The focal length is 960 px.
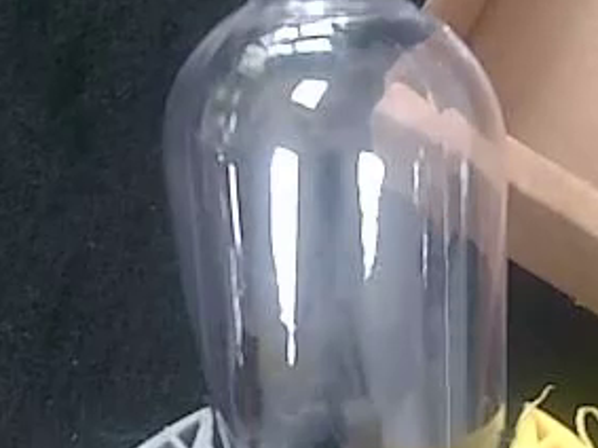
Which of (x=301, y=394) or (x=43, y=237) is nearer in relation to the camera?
(x=301, y=394)

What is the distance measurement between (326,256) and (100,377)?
108 mm

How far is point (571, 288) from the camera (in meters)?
0.20

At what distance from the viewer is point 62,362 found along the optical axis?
206mm

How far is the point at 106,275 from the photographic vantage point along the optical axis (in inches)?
8.22

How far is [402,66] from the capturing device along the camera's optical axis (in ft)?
0.37

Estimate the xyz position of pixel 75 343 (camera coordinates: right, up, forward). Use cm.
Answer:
(-4.8, -2.5, 20.6)

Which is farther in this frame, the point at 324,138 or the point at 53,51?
the point at 53,51

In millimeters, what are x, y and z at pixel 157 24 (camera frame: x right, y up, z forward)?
(-31, 44, 220)

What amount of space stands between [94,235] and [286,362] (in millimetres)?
108

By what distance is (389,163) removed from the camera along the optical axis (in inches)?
4.31

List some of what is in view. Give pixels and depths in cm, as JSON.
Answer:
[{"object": "uncapped bottle", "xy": [339, 214], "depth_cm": 11.0}]

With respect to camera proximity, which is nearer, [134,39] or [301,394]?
[301,394]

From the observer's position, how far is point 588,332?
0.20m

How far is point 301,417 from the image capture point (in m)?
0.11

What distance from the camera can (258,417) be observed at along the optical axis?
11.5 cm

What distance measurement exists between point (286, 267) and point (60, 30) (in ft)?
0.42

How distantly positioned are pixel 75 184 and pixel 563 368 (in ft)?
0.37
